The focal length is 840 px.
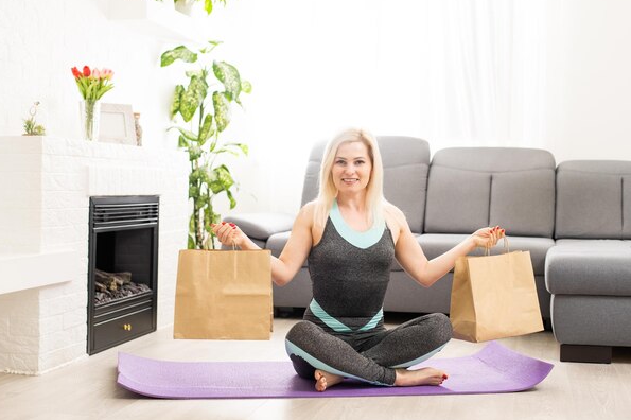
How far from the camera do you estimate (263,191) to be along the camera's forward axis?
5.49 meters

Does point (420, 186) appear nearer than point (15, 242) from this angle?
No

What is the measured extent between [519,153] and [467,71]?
68cm

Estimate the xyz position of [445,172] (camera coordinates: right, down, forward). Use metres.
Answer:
(0.76, -0.22, 4.87)

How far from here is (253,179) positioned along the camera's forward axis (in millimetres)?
5544

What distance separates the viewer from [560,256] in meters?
3.46

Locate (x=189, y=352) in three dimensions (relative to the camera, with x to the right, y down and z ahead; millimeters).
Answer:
(-527, 595, 3514)

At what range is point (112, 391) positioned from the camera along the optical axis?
111 inches

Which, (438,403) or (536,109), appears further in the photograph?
(536,109)

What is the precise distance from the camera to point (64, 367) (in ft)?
10.6

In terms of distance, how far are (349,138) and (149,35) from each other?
7.14 feet

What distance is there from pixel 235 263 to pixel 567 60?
3.15 meters

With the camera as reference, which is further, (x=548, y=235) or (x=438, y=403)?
(x=548, y=235)

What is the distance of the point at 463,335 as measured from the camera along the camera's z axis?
2.86m

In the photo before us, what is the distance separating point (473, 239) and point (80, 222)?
1579mm

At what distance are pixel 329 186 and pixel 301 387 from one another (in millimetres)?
701

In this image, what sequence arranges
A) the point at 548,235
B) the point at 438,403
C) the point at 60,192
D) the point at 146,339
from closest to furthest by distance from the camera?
the point at 438,403 → the point at 60,192 → the point at 146,339 → the point at 548,235

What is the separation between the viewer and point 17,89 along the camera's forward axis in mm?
3456

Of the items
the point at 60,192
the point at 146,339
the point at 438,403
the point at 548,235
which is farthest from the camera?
the point at 548,235

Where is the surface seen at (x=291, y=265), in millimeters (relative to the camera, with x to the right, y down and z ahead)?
(-83, 190, 2877)

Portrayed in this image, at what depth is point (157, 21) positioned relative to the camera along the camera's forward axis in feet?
14.2

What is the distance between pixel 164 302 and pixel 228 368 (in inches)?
43.0

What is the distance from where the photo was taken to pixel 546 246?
13.3 ft
